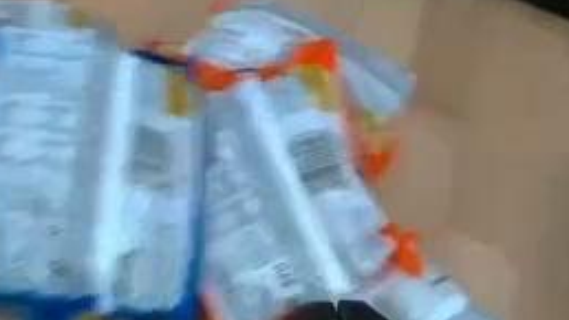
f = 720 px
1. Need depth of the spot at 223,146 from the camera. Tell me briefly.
The depth is 34.5 cm.
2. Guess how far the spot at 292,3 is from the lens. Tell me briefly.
Close to 55.0 cm.
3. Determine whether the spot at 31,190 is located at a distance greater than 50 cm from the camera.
nope
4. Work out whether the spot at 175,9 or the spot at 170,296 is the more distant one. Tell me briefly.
The spot at 175,9, I'd say.
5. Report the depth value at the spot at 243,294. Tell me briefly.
I'd estimate 33.0 cm.
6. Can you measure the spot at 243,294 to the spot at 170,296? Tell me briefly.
Roughly 3.8 cm in a straight line.
